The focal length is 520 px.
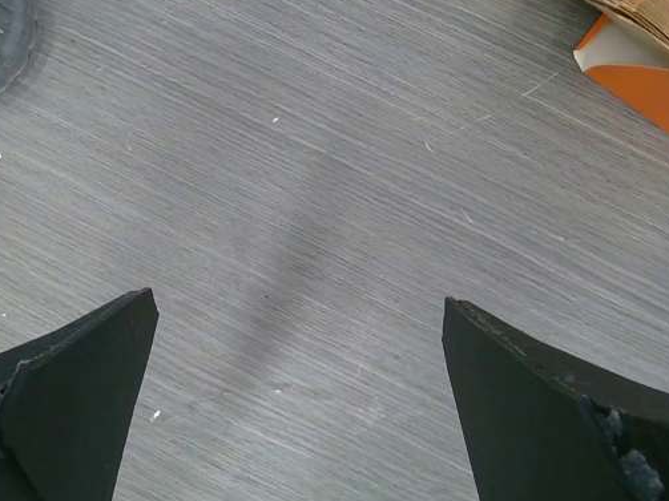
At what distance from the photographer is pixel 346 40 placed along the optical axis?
32.2 cm

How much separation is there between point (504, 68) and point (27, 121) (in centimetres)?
29.7

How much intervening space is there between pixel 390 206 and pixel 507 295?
0.294ft

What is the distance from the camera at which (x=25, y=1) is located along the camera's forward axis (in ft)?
0.990

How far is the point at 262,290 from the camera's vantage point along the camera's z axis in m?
0.314

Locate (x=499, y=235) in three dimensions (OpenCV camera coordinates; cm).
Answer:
(10.0, -0.9, 32.4)

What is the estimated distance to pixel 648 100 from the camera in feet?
1.010

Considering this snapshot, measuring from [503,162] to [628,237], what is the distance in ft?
0.294

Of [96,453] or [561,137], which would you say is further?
[561,137]

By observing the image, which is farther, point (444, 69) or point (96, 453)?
point (444, 69)

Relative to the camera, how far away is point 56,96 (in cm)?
30.9

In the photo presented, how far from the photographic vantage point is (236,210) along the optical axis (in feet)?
1.031

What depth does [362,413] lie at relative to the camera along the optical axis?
31.5 cm

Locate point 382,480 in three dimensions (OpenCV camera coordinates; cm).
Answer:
(2.8, 13.8, 31.5)

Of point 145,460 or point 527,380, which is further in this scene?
point 145,460

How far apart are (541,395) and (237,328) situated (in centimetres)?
24.2

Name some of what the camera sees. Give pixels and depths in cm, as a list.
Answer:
- orange holder (663, 80): 27.8 cm

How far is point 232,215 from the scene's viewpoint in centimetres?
31.4
